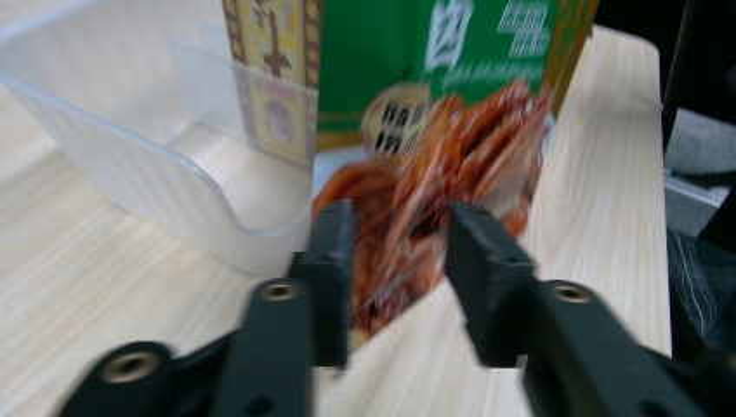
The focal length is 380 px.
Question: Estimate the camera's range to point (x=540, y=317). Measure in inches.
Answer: 2.7 in

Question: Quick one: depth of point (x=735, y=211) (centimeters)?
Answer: 37.0 cm

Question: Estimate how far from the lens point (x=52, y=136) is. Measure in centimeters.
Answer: 16.9 cm

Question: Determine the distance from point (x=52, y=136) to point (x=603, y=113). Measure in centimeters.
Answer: 38.2 cm

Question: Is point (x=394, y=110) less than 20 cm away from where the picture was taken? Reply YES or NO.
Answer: YES

